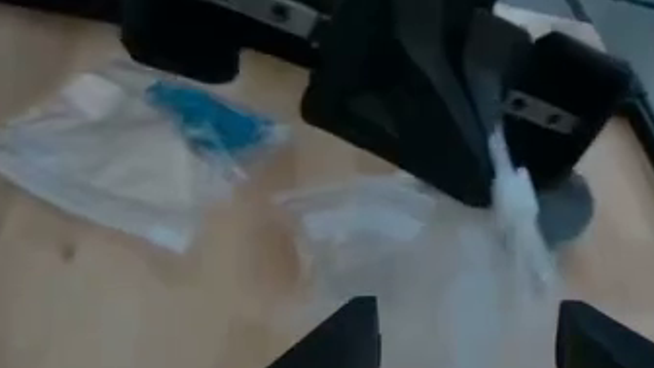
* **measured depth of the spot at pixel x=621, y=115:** 63.1 centimeters
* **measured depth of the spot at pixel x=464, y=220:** 47.2 centimeters
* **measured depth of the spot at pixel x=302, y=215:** 44.2 centimeters
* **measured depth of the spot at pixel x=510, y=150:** 27.3 centimeters
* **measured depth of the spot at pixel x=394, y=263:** 42.8 centimeters
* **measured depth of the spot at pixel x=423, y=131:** 19.2 centimeters
